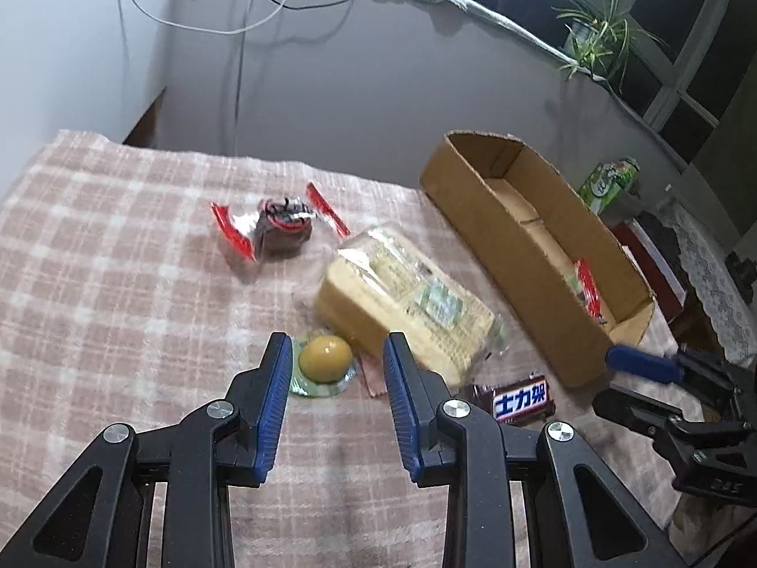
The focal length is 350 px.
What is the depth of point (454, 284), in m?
0.223
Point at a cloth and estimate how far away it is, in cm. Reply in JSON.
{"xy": [101, 304], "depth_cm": 16.9}
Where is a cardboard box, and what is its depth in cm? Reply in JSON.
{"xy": [527, 257], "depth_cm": 24.3}
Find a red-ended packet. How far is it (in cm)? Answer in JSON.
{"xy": [279, 226], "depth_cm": 21.7}
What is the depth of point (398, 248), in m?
0.228
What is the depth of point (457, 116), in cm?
68.0
